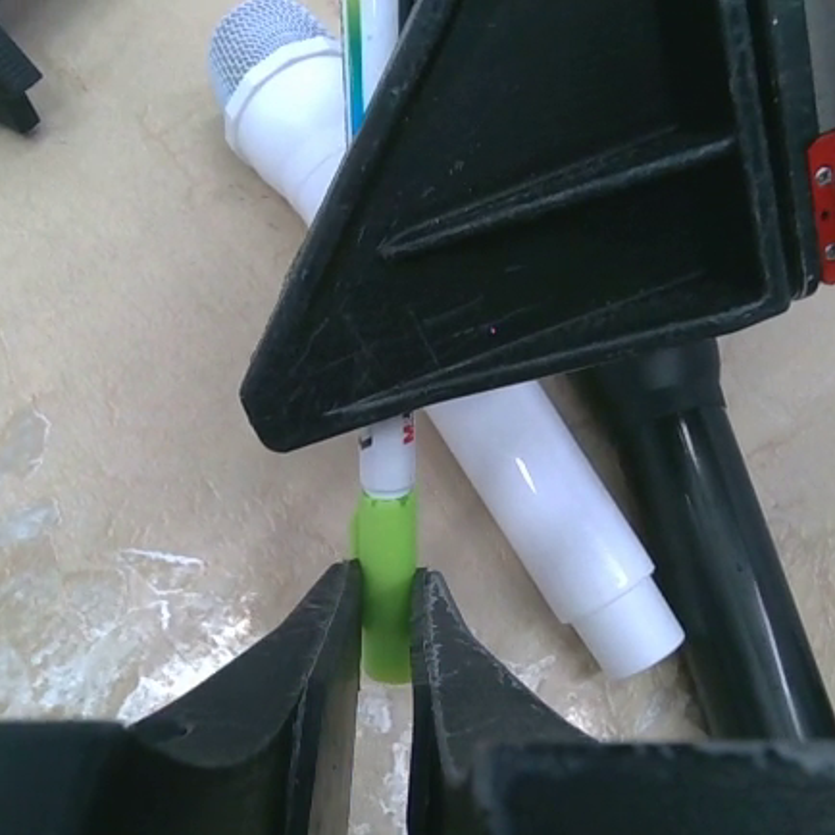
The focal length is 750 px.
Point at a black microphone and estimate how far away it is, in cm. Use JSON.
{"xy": [724, 555], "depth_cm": 20.8}
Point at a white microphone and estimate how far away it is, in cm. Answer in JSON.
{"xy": [474, 420], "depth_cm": 21.3}
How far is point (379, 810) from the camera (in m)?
0.195
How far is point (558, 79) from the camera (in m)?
0.098
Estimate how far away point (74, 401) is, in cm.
21.6
